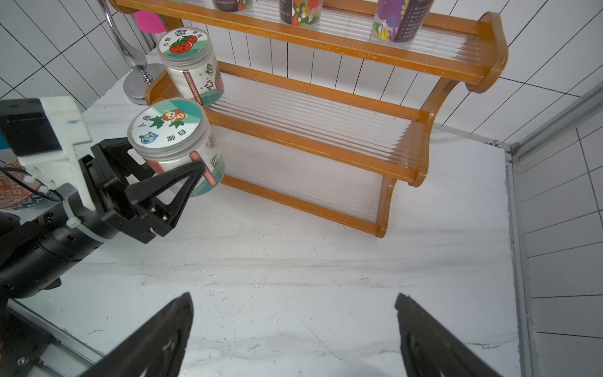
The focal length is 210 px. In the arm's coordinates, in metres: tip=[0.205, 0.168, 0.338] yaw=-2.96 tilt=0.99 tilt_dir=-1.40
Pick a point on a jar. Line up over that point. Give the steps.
Jar: pixel (170, 138)
Spot straight below the gripper: (292, 318)
Gap right in the image: about -0.131 m
Gap up in the image: about 0.151 m
Image right, in the arm's axes = (cos(yaw), sin(yaw)) = (cos(-2.96), sin(-2.96)) = (-0.984, -0.181)
Image up, in the arm's axes = (-sin(yaw), cos(yaw)) = (0.181, -0.984)
Move = gap right * image right + gap up * image up = -0.131 * (-0.984, -0.181) + 0.151 * (0.181, -0.984) = (0.156, -0.125) m
New position = tip + move = (0.205, 0.168) + (0.156, -0.125) = (0.361, 0.043) m
Distance to move = sqrt(0.156^2 + (-0.125)^2) = 0.200 m
Lined up to begin with (within 0.02 m)? 0.200 >= 0.02, so no
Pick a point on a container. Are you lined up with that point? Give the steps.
Container: pixel (400, 16)
Spot straight below the gripper: (292, 318)
Gap right in the image: about 0.113 m
Gap up in the image: about 0.258 m
Image right, in the arm's axes = (cos(yaw), sin(yaw)) = (cos(-2.96), sin(-2.96)) = (-0.984, -0.181)
Image up, in the arm's axes = (-sin(yaw), cos(yaw)) = (0.181, -0.984)
Move = gap right * image right + gap up * image up = 0.113 * (-0.984, -0.181) + 0.258 * (0.181, -0.984) = (-0.064, -0.274) m
New position = tip + move = (0.205, 0.168) + (-0.064, -0.274) = (0.141, -0.106) m
Distance to move = sqrt((-0.064)^2 + (-0.274)^2) = 0.281 m
Lined up (within 0.02 m)? 0.281 >= 0.02, so no
